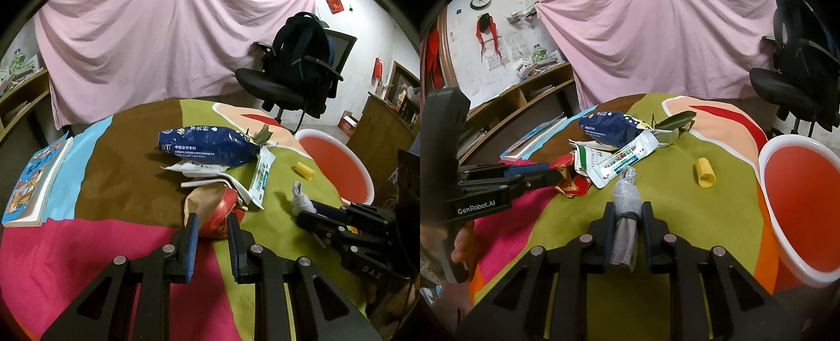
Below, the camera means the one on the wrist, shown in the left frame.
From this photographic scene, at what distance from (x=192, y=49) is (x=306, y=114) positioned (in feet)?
4.353

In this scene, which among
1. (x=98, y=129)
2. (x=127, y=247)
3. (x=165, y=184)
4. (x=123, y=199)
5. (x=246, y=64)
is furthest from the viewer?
(x=246, y=64)

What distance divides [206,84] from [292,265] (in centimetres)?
107.3

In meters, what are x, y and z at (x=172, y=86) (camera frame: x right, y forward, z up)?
(-0.239, 0.871, 0.569)

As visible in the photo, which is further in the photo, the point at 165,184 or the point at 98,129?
the point at 98,129

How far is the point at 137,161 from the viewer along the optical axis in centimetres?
18.7

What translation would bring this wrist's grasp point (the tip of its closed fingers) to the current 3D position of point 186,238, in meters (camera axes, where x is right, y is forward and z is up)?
(-0.014, -0.044, -0.001)

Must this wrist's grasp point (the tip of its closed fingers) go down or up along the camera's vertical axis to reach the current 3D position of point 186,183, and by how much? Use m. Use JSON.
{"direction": "up", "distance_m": 0.028}

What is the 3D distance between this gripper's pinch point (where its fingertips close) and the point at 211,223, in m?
0.013

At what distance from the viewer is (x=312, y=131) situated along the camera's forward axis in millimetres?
394

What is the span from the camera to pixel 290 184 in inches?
7.17

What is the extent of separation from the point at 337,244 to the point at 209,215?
0.117m

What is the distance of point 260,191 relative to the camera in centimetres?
16.1

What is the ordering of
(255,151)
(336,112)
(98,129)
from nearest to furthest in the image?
(255,151) → (98,129) → (336,112)

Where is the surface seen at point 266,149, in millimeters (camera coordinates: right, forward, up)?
(69, 190, 34)

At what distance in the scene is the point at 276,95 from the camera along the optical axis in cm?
56.6

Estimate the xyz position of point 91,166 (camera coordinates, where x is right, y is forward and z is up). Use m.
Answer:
(-0.164, 0.176, 0.015)

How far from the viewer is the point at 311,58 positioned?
385 mm

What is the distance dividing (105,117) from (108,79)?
25.3 cm

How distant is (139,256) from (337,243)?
0.169 m

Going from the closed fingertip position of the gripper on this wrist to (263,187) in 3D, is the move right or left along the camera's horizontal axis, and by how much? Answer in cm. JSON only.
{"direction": "right", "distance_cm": 5.6}

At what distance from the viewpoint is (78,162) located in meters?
0.185

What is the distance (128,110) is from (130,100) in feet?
2.273

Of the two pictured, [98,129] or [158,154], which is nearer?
[158,154]

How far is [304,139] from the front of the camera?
38.5cm

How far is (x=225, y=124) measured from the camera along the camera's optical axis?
0.258 m
